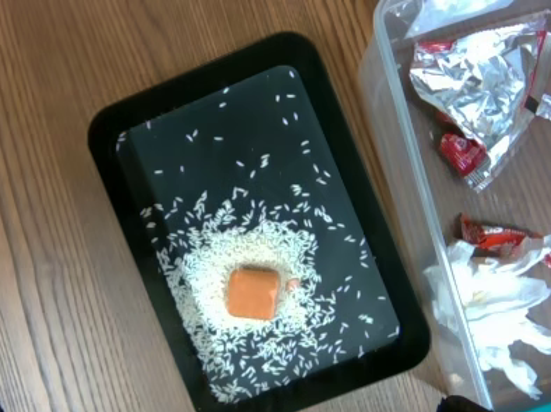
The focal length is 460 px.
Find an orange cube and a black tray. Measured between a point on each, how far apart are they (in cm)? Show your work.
Orange cube: at (253, 287), depth ≈ 35.6 cm
Black tray: at (136, 183), depth ≈ 38.5 cm
Offset in the image plane ≈ 12.9 cm
Depth offset = 38.5 − 35.6 = 2.9 cm
Distance = √(offset in the image plane² + depth offset²) = √(12.9² + 2.9²) = 13.2 cm
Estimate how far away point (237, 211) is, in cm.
37.8
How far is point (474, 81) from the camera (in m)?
0.342
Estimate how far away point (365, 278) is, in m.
0.373
